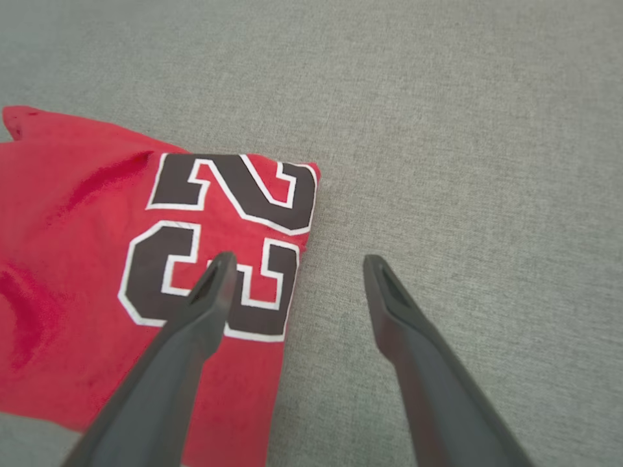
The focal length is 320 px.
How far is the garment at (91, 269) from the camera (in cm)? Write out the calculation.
True size ≈ 15.9 cm
Edges: (61, 425), (120, 127)
Size in pixels = √((120 − 61)² + (425 − 127)²) = 304 px
Depth = focal length × true size / size in pixels = 320 × 15.9 / 304 = 16.7 cm
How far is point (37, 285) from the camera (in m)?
0.161
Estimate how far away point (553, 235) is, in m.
0.156
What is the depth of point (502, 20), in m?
0.226
